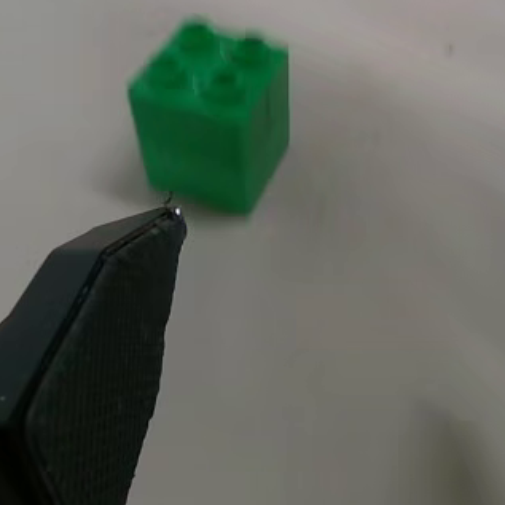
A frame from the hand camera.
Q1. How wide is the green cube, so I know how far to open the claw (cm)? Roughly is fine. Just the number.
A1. 5

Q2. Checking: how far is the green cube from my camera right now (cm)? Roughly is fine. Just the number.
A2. 16

